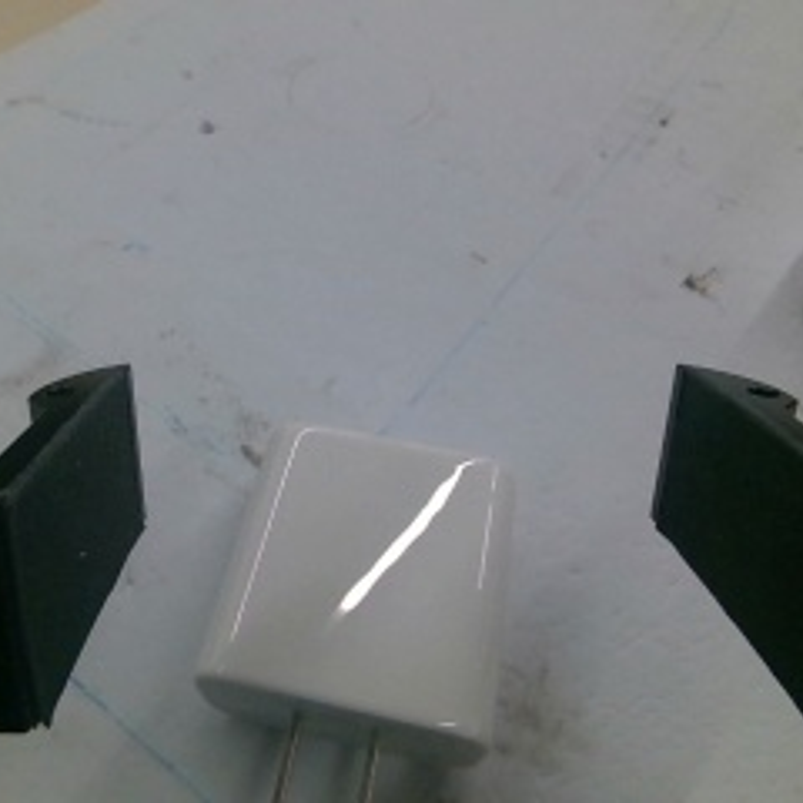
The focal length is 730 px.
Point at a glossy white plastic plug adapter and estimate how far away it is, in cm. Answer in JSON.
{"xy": [356, 620], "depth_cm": 11.3}
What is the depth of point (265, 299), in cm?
19.3
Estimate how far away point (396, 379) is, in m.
0.177
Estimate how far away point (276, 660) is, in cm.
11.1
